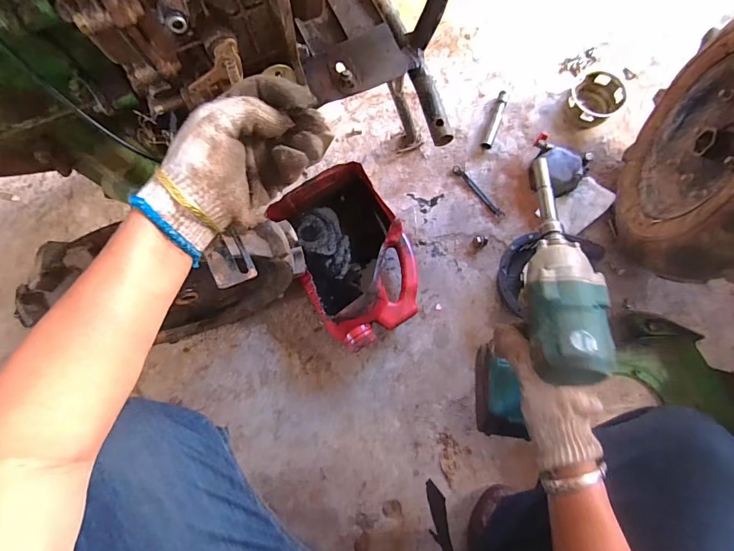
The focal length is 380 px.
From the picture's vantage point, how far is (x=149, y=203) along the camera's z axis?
26.5 centimetres

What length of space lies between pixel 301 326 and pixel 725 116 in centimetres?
74.2

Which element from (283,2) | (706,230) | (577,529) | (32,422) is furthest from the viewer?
(706,230)

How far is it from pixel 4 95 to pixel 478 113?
0.72 m

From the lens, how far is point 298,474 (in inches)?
25.62

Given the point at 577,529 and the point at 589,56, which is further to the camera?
the point at 589,56

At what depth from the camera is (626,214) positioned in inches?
25.86

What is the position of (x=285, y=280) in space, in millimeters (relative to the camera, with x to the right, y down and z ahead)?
(-128, 7, 592)

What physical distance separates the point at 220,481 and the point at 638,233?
2.225 feet

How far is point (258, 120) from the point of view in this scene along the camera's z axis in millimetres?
278

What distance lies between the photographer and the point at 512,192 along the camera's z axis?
0.74 meters

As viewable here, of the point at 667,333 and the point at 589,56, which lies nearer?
the point at 667,333

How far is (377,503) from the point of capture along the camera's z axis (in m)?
0.64

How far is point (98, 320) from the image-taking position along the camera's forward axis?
0.835 feet

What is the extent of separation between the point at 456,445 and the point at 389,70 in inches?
23.10

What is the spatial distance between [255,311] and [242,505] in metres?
0.35

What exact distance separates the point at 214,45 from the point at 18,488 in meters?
0.31

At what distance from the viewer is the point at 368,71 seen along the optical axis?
1.311 ft

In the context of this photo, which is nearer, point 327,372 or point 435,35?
point 327,372

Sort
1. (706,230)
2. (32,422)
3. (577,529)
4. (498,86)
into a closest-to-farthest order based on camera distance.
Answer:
(32,422) → (577,529) → (706,230) → (498,86)

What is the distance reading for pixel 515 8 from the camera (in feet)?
2.77

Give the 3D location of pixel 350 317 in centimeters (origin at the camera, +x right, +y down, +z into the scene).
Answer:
(-2.7, 6.9, 61.2)

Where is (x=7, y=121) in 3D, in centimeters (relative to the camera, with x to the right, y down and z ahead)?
(-33.4, -14.3, 35.3)
